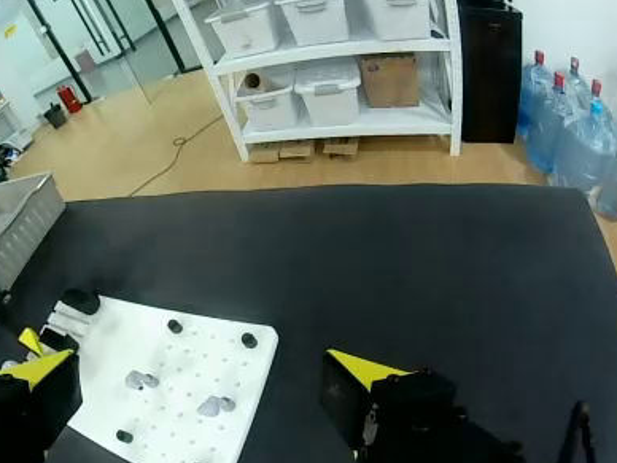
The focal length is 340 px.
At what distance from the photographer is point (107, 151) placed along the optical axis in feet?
7.772

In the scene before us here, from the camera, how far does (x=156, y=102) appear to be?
9.337 ft

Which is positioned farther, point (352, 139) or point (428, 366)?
point (352, 139)

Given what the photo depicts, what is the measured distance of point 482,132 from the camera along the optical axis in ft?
5.113

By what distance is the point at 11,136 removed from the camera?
3.012 meters

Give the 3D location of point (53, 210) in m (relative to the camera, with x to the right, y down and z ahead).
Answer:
(-0.458, -0.042, 0.484)

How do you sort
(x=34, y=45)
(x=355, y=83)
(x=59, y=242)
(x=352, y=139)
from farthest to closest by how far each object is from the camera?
(x=34, y=45), (x=352, y=139), (x=355, y=83), (x=59, y=242)

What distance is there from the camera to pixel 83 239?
1.435ft

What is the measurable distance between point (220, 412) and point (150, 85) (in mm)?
3907

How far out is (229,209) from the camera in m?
0.421

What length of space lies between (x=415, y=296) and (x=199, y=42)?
147.8 centimetres

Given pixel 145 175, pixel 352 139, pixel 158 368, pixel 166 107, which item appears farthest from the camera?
pixel 166 107

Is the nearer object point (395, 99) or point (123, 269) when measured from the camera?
point (123, 269)

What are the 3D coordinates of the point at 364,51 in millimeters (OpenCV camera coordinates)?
(284, -747, 1279)

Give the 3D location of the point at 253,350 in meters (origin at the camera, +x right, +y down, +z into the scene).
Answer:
(-0.045, 0.105, 0.280)

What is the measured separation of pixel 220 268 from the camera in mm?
355

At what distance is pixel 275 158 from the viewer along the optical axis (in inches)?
70.23

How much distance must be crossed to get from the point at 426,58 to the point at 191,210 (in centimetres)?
175.0

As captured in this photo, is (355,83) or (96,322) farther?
(355,83)

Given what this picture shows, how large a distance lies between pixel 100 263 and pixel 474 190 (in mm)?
494

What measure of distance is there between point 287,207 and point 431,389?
340 mm

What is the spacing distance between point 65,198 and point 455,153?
259.5 cm

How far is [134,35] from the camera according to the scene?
2.885 meters
